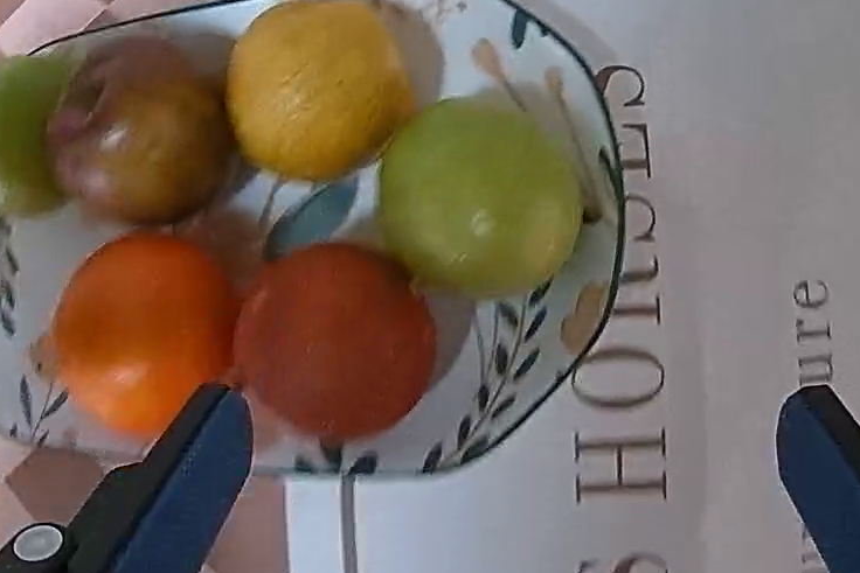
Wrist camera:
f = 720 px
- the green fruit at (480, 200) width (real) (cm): 5.3
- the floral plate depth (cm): 20.6
